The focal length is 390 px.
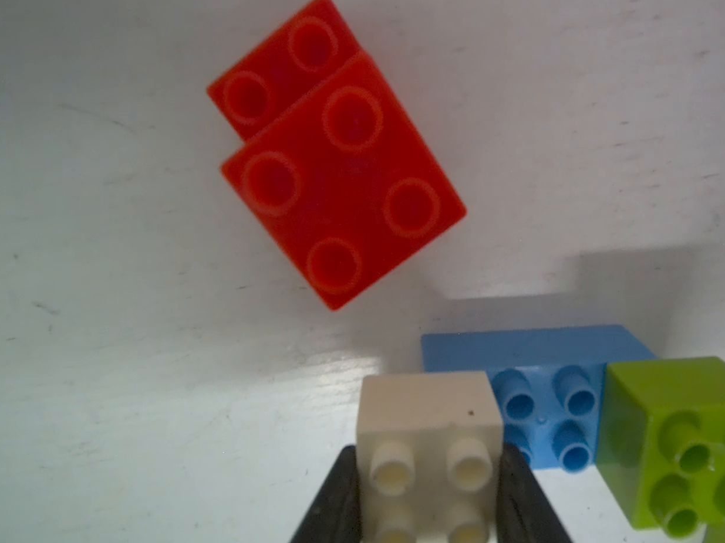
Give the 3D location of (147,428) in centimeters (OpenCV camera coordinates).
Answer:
(-5.9, 4.1, 12.9)

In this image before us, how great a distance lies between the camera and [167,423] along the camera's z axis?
127mm

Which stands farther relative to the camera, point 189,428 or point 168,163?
point 189,428

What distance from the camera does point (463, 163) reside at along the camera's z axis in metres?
0.093

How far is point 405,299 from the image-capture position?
0.107 m

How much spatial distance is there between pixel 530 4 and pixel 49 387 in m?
0.155

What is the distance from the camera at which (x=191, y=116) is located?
9.8cm

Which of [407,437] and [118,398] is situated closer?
[407,437]

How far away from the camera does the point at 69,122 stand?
4.01 inches

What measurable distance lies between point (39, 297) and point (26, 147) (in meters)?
0.036

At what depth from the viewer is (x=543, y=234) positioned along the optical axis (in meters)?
0.096

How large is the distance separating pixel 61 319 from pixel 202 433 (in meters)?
0.046

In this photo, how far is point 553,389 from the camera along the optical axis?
9.3 cm

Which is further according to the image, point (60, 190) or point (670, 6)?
point (60, 190)

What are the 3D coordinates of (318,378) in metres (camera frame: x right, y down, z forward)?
(-0.011, 0.028, 0.118)

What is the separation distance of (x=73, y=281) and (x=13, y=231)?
0.054 ft

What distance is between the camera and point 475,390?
0.295 feet

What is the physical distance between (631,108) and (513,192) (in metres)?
0.034

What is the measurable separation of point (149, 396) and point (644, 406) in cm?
12.7

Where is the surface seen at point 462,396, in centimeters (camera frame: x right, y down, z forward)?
(2.3, 2.7, 8.9)

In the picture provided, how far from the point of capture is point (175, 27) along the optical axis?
0.092 m
